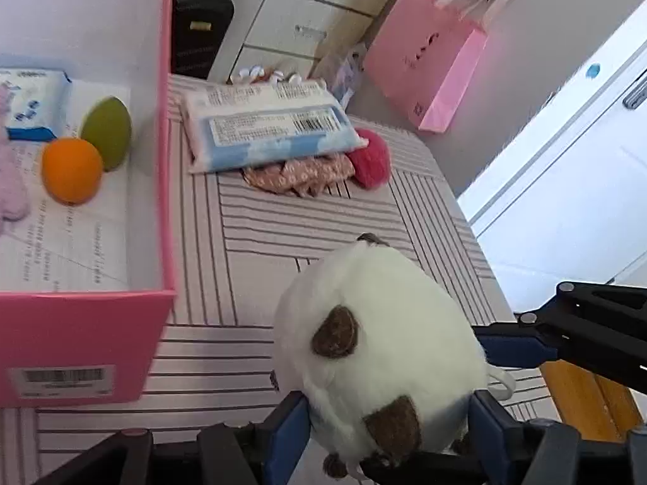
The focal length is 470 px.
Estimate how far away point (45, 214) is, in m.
0.237
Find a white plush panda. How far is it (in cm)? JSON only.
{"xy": [386, 357], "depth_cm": 14.5}
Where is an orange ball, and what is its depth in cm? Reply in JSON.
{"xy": [70, 161], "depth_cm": 23.4}
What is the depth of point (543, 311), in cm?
19.5
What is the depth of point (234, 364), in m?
0.271
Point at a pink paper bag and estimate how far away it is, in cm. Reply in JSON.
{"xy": [424, 53], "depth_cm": 97.1}
